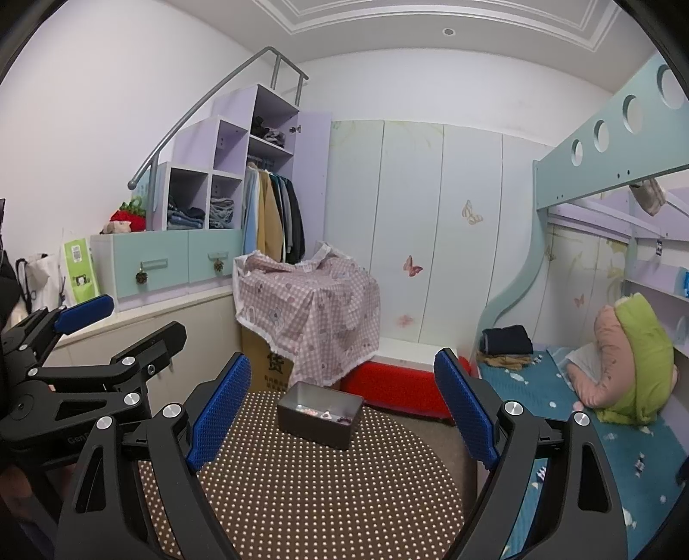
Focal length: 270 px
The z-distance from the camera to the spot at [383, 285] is 1.75 m.
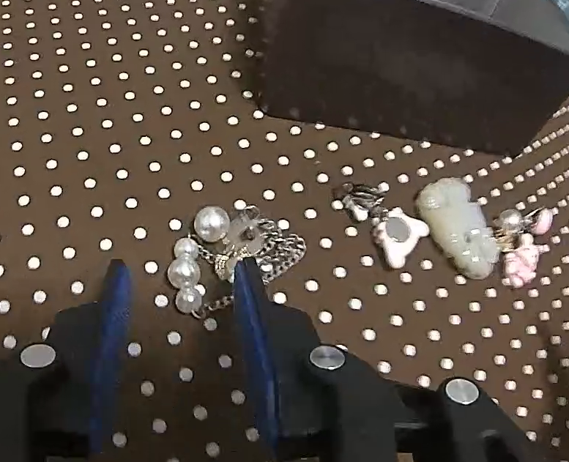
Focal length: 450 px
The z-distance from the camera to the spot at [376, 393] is 0.08 m.
